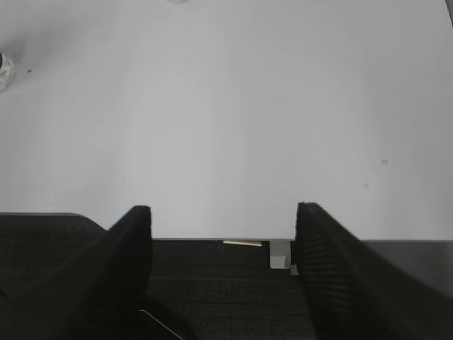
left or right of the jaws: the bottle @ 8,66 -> left
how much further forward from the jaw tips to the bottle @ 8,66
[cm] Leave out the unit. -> 29.4
